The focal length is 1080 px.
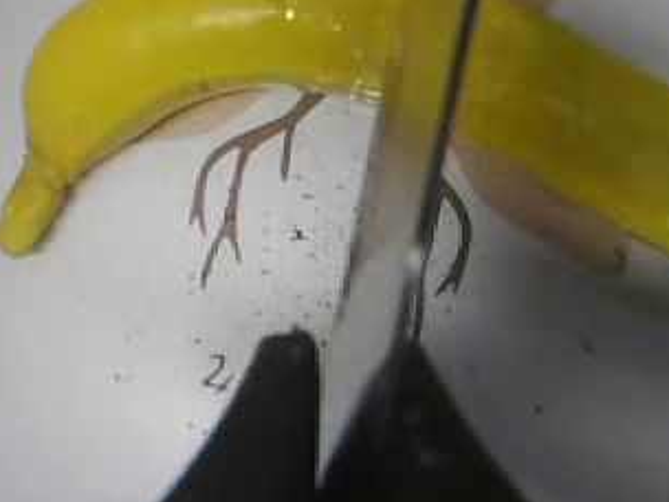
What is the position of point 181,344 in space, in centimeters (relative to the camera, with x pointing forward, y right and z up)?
(26.9, -3.8, -2.3)

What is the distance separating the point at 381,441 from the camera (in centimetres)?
9.8

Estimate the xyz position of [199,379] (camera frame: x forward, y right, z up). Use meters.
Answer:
(0.269, -0.033, -0.031)

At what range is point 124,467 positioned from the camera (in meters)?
0.272

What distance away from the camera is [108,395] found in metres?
0.272

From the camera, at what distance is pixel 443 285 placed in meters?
0.262

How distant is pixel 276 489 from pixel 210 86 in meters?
0.167

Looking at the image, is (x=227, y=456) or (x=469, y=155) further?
(x=469, y=155)

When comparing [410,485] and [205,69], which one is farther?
[205,69]

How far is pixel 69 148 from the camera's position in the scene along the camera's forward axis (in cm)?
25.2

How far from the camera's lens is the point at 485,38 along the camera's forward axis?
9.06 inches

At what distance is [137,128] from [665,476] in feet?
0.482

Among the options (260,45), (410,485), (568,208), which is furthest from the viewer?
(568,208)

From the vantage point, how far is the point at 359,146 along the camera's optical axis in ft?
0.862

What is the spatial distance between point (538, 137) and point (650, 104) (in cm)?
2.5

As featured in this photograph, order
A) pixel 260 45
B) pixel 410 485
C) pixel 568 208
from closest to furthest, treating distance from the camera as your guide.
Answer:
pixel 410 485, pixel 260 45, pixel 568 208

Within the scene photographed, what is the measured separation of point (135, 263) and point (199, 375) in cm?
3.2

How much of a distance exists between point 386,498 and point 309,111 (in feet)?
0.590

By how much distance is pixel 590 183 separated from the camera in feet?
0.757

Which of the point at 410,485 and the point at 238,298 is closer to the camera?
the point at 410,485

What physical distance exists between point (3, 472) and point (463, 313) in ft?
0.395

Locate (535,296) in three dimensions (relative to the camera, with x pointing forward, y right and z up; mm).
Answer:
(259, 48, -10)

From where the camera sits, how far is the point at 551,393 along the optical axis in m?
0.260
